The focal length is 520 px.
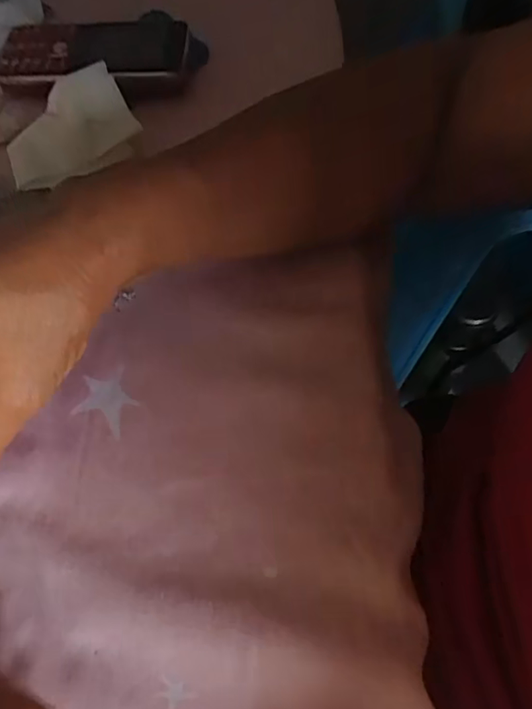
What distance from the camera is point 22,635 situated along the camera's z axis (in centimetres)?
18.6

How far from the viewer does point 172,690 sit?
0.597 feet

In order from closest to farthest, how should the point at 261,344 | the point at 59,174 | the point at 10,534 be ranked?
the point at 10,534
the point at 261,344
the point at 59,174

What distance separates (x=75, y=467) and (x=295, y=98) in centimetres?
21.1

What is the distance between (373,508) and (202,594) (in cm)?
8.3

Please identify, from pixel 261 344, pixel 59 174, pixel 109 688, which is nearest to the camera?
pixel 109 688

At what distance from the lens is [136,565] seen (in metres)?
0.205

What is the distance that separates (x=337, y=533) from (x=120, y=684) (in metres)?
0.109

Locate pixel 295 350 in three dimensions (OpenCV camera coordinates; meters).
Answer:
(0.014, 0.000, 0.271)

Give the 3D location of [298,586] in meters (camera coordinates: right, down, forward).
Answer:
(0.014, 0.096, 0.204)

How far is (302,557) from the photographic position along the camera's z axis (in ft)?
0.699

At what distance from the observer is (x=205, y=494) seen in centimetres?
22.9

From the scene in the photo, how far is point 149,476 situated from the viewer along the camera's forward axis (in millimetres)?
231

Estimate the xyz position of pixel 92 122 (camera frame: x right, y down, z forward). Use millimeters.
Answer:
(-102, -131, 322)

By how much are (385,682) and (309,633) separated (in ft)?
0.107

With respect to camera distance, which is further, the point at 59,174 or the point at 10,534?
the point at 59,174

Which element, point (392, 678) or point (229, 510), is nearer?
point (392, 678)

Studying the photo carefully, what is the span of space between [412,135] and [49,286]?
215 millimetres

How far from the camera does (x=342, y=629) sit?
0.640ft

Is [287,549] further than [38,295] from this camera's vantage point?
Yes

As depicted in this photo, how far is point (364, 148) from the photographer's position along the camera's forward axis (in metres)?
0.311

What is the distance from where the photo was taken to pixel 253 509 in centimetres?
22.7
